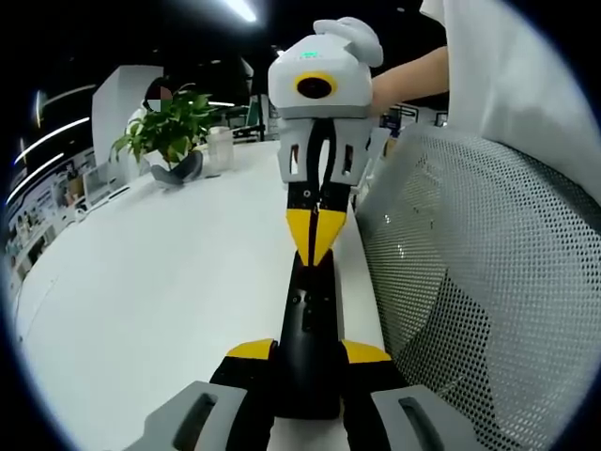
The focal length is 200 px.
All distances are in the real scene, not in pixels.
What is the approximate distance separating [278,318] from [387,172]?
236mm

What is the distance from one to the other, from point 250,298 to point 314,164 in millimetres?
127

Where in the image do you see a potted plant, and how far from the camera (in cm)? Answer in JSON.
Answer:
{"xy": [169, 127], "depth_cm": 39.1}

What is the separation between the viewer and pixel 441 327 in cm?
12.8

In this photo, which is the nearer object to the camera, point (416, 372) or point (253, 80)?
point (416, 372)

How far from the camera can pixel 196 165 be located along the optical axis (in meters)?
0.483

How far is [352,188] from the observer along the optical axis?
16.2cm

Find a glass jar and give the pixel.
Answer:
(219, 148)

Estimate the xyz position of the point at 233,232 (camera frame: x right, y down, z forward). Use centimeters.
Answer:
(-10.5, -1.3, 25.5)

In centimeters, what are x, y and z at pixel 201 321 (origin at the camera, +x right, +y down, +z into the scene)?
(-9.2, 6.7, 14.0)

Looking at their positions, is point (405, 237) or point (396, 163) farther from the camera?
point (396, 163)

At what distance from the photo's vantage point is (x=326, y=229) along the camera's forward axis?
15.6 centimetres

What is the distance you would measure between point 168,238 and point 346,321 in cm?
27.3

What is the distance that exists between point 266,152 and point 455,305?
2.928ft

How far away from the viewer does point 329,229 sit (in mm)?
156

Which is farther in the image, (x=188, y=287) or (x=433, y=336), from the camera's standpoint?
(x=188, y=287)

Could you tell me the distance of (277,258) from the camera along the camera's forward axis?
0.689 ft

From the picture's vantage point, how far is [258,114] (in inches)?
57.10

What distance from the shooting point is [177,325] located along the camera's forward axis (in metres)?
0.132

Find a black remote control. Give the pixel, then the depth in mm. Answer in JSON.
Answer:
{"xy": [308, 319], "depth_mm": 121}
